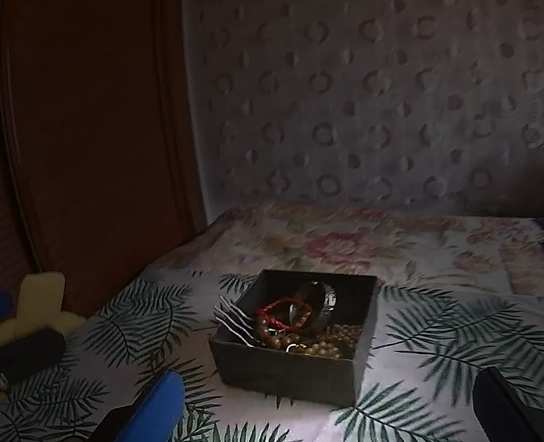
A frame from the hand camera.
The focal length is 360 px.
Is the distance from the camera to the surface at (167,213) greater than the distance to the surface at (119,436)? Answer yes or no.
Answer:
Yes
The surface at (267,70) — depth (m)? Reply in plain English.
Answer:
2.10 m from the camera.
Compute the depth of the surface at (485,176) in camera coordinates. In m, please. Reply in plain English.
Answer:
1.81 m, roughly.
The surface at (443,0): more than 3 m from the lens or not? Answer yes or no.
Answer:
No
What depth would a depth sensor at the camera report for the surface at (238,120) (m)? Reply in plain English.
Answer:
2.28 m or so.
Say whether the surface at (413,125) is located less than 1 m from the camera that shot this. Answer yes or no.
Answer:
No
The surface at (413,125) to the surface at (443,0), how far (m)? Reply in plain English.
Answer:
My estimate is 0.79 m.
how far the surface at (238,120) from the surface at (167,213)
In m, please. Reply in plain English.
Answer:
Somewhere around 1.09 m.
